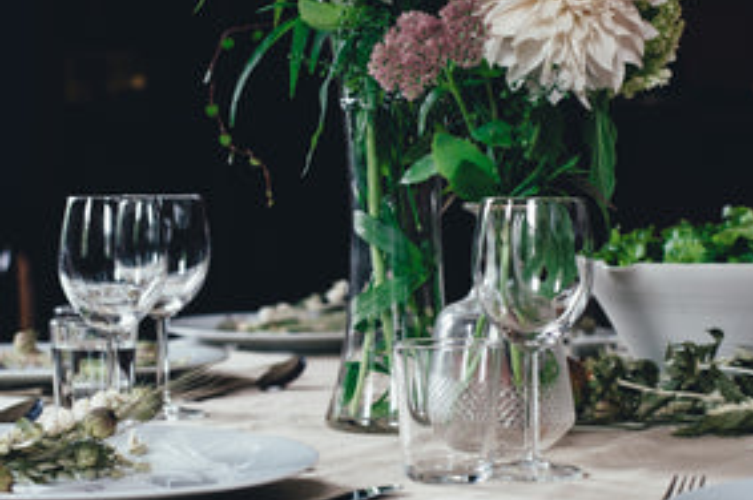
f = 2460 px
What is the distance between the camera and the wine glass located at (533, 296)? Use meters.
Around 1.560 meters.
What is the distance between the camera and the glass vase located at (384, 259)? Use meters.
Around 1.746 meters.
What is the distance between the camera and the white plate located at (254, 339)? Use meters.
Around 2.310 meters.
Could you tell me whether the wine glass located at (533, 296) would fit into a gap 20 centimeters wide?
yep
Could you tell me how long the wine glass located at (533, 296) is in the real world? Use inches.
Roughly 7.1 inches at its longest.
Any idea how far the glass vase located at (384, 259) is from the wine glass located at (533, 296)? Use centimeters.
It's about 21.1 centimeters.
